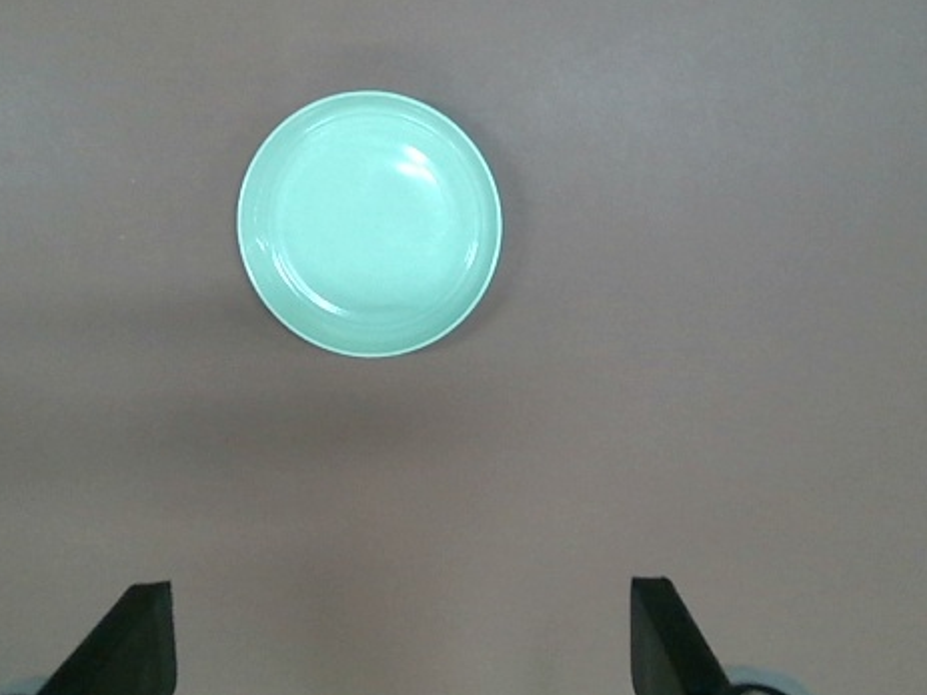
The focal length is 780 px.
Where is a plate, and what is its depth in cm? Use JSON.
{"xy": [371, 209], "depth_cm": 59.7}
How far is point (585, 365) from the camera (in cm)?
61.7
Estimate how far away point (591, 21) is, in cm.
57.3
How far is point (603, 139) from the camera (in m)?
0.59
